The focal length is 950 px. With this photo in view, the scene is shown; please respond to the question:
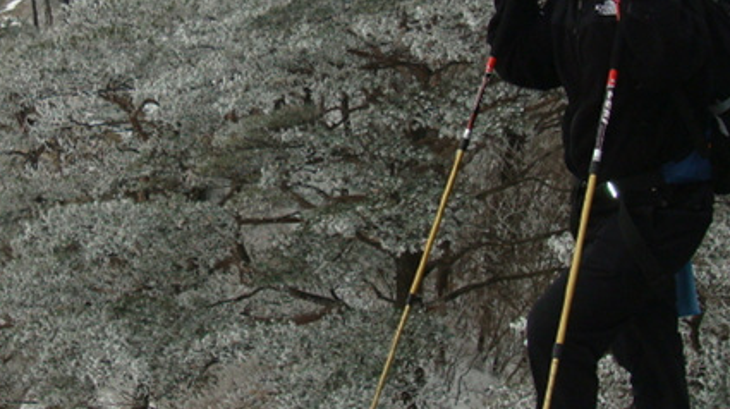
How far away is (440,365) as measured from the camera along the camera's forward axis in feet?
36.2

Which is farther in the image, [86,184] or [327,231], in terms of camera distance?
[86,184]

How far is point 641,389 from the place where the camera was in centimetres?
362

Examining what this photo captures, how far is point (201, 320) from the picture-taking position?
11.1 metres

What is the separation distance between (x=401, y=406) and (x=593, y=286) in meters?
6.60

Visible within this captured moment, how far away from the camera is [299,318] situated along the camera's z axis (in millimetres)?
11559

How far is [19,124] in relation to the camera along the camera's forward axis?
13900 millimetres

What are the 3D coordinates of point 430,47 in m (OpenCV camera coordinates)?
(0.63, -1.57, 9.65)

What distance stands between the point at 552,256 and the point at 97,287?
5435mm

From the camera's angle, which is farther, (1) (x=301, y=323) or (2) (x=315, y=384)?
(1) (x=301, y=323)

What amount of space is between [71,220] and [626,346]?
27.2 feet

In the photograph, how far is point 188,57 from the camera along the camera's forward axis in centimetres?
1148

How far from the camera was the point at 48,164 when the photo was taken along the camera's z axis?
13585 mm

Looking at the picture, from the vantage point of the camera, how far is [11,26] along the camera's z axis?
64.6 feet

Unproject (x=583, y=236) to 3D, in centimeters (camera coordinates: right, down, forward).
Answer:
(69, 10, 325)

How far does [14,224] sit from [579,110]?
11123mm

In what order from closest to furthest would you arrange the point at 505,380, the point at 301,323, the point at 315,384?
the point at 315,384
the point at 301,323
the point at 505,380

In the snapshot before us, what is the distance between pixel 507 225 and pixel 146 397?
581 cm

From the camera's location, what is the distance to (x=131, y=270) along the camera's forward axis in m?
11.1

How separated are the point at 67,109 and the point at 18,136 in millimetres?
2225

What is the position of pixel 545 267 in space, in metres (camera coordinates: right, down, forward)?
(2.21, 0.76, 12.59)

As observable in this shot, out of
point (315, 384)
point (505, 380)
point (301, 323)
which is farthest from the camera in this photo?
point (505, 380)

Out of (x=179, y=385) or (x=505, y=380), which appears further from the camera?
(x=505, y=380)
